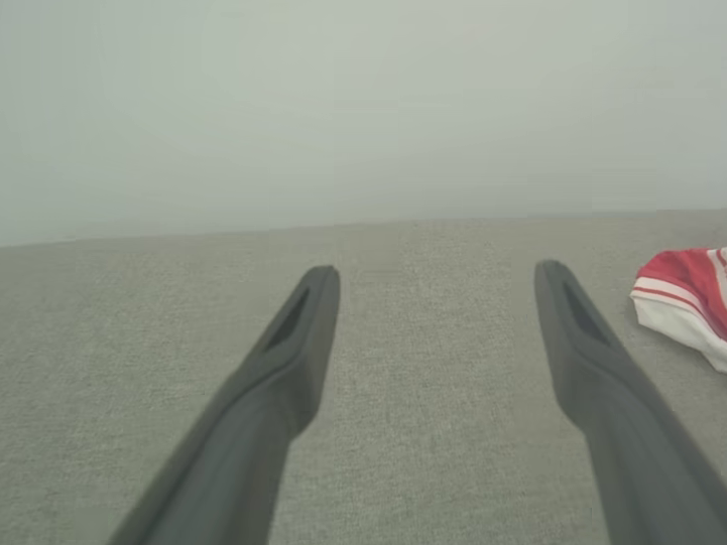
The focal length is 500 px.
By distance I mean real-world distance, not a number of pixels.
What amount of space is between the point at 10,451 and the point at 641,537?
1.008 feet

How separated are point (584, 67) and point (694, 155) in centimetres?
22.8

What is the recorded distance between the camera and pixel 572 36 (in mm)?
538

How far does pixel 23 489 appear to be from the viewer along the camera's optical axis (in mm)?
259

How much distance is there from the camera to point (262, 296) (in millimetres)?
372

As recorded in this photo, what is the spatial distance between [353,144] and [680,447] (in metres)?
0.580

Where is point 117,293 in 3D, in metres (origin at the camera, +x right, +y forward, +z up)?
(-0.173, 0.390, -0.014)

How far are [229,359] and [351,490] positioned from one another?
11.8 cm

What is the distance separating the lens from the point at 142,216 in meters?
0.658

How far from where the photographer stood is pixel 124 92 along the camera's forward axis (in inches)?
22.62

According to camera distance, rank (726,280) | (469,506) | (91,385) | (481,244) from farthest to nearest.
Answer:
(481,244) → (91,385) → (726,280) → (469,506)

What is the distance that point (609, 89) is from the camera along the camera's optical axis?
572 millimetres

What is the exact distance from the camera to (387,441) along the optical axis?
0.259 metres

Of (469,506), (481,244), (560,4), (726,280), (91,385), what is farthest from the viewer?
(560,4)

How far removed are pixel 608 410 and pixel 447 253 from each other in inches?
13.60

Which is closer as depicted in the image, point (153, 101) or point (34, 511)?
point (34, 511)

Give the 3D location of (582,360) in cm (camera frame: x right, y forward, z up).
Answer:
(3.5, 7.5, -1.4)

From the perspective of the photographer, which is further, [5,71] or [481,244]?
[5,71]

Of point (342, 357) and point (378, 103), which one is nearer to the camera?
point (342, 357)

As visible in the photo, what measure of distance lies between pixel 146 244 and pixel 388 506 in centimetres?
33.1

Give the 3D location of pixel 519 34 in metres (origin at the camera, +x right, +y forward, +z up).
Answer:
(0.178, 0.537, 0.278)

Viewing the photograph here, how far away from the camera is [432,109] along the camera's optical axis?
584mm

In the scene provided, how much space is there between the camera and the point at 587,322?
0.083m
